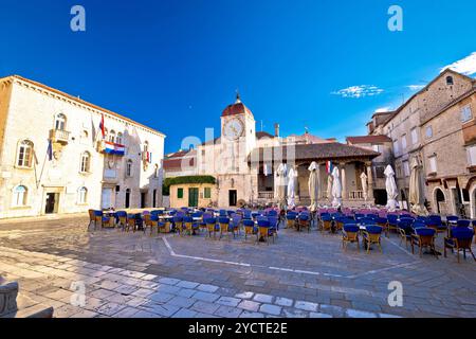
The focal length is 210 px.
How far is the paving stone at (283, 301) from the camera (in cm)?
337.6
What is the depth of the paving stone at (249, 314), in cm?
298.2
